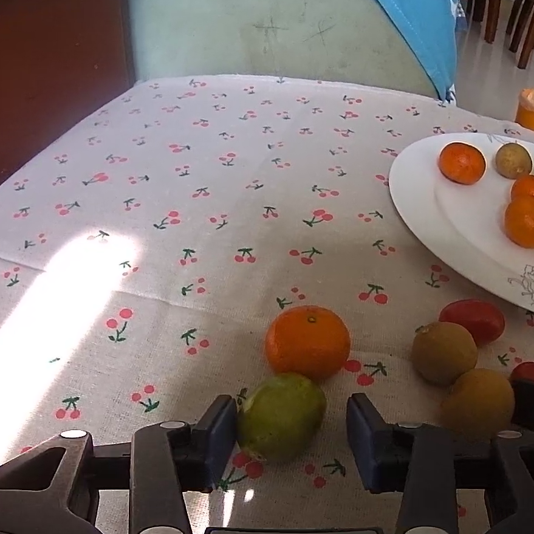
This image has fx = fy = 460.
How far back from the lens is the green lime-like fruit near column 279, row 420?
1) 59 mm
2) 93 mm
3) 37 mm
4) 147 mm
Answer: 4
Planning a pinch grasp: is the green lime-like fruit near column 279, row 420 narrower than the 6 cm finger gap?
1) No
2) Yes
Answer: 2
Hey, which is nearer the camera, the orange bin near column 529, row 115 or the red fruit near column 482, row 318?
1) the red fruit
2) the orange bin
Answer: 1
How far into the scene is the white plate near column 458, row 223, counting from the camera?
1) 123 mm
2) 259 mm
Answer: 2
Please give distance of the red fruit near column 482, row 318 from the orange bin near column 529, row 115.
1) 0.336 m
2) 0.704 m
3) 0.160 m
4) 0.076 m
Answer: 2
